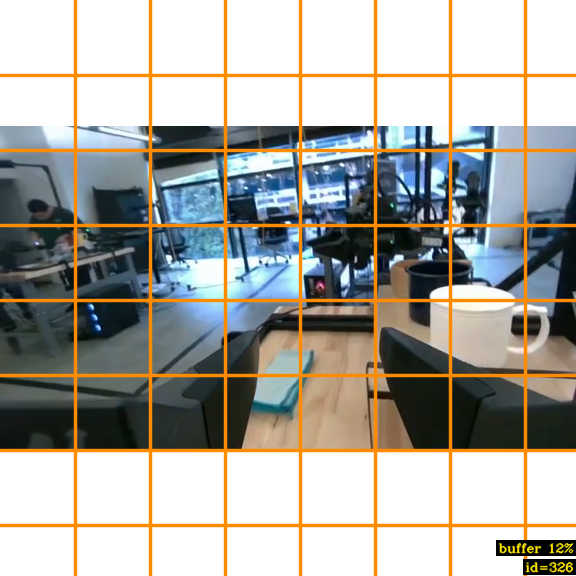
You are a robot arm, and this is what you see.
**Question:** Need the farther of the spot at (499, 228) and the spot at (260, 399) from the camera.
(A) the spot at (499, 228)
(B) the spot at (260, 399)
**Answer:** (A) the spot at (499, 228)

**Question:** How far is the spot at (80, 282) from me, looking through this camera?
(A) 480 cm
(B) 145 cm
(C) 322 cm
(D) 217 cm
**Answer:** (C) 322 cm

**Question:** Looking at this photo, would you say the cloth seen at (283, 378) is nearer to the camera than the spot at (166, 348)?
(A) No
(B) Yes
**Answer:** (B) Yes

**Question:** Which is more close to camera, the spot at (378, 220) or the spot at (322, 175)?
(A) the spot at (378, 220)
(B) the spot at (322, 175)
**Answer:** (A) the spot at (378, 220)

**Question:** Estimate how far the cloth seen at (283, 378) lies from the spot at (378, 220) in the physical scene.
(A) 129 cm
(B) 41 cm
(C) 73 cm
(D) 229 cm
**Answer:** (B) 41 cm

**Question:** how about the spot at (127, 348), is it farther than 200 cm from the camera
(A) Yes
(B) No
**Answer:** (A) Yes

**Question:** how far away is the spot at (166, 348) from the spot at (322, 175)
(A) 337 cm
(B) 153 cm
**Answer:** (A) 337 cm

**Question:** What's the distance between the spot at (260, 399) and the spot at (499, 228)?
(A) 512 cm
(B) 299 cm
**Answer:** (A) 512 cm

